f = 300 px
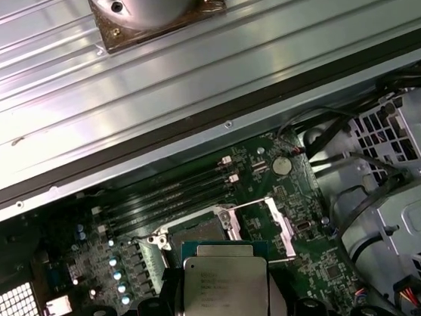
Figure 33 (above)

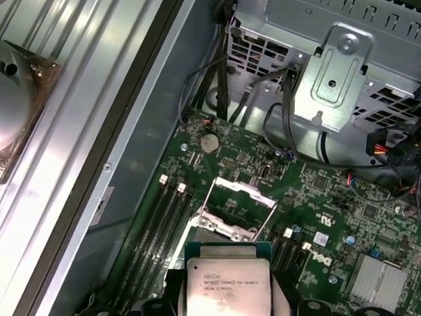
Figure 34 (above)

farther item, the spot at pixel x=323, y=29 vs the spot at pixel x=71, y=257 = The spot at pixel x=323, y=29
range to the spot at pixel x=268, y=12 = 25.1 centimetres
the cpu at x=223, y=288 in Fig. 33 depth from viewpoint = 14.6 centimetres
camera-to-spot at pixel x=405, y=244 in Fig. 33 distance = 24.1 centimetres
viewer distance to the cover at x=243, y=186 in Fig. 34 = 27.7 centimetres
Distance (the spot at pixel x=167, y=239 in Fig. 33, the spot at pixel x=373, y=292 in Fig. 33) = 21.8 centimetres
